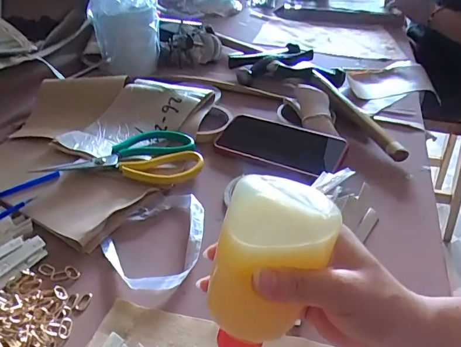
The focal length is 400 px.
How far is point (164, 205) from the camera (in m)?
0.398
